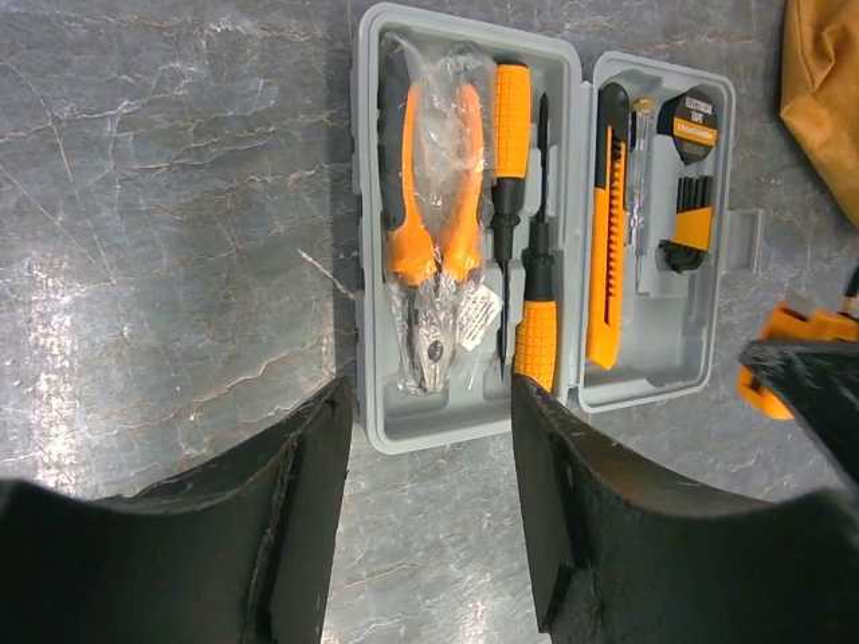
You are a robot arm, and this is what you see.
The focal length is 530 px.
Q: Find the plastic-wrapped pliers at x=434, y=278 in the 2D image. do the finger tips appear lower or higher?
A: lower
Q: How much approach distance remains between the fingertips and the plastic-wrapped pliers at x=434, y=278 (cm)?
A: 10 cm
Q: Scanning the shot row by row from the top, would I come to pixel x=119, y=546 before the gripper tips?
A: no
